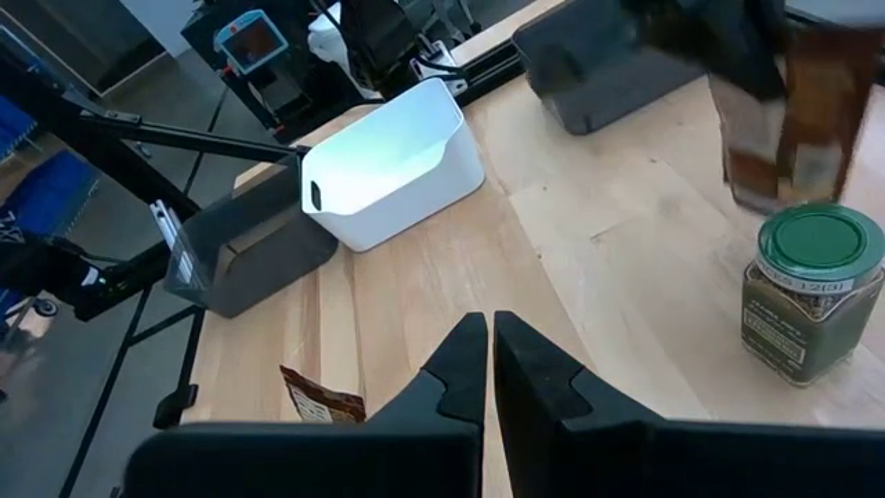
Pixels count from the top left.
<question>Before grasping the green-lidded jar, does the gripper need to go left? Return a boolean.</question>
<answer>False</answer>
<question>How far ahead along the tool axis is the green-lidded jar from the TCP, in centimetres? Round it. Just the number.</question>
<answer>8</answer>
